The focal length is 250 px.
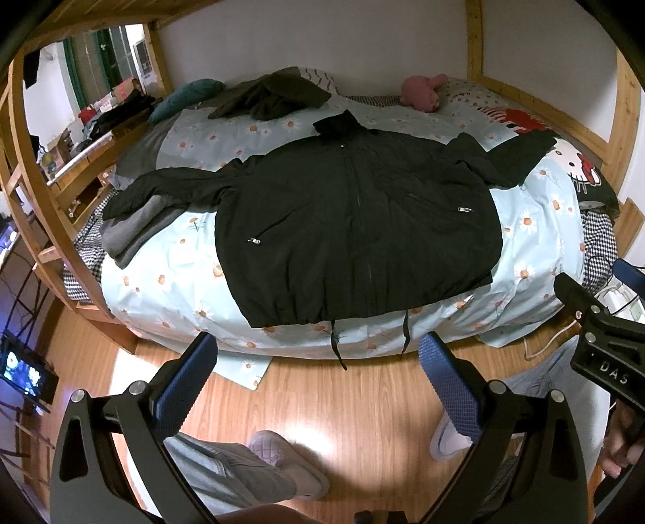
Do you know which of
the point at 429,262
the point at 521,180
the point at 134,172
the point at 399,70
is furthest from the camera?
the point at 399,70

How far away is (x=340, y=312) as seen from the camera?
41.1 centimetres

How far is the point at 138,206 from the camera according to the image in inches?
19.82

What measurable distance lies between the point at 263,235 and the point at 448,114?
3.255ft

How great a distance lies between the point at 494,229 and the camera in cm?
38.4

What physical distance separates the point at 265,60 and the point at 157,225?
119.2 cm

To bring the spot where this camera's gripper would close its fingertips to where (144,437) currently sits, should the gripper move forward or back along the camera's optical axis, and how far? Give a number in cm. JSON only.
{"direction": "back", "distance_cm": 8.4}

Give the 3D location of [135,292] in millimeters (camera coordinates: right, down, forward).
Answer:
(-427, 54, 461)

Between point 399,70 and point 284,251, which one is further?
point 399,70

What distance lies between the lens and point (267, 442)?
0.526m

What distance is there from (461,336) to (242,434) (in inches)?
27.81

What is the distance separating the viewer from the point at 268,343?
518mm

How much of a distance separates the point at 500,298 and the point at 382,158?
0.425 meters

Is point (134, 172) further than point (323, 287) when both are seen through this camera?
Yes

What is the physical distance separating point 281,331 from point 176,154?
751 mm

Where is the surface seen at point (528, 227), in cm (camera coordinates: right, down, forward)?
(46.2, -9.3, 40.4)

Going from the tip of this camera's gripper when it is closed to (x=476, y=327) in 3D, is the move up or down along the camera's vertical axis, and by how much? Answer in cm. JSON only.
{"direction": "down", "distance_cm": 11.3}

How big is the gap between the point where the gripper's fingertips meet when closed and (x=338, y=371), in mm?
686

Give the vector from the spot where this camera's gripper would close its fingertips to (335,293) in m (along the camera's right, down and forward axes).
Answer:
(0.025, 0.005, 0.274)

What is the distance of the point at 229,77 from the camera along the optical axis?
42.69 inches

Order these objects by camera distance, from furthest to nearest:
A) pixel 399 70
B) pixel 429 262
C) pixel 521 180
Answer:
pixel 399 70 > pixel 521 180 > pixel 429 262

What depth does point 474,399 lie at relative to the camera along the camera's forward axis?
0.063m

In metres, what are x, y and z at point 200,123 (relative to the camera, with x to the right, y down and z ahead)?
(-0.470, -0.571, 0.773)

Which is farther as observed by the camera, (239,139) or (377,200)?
(239,139)

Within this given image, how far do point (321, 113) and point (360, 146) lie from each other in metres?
0.255

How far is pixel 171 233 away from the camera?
1.689 ft

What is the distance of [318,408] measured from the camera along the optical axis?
678 mm
